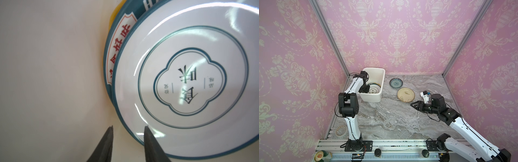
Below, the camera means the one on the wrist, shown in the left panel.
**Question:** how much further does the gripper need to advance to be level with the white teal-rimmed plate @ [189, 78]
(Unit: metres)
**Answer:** 0.043

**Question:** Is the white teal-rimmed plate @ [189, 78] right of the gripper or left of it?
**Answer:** right

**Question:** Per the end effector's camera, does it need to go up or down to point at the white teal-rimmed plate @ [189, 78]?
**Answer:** up

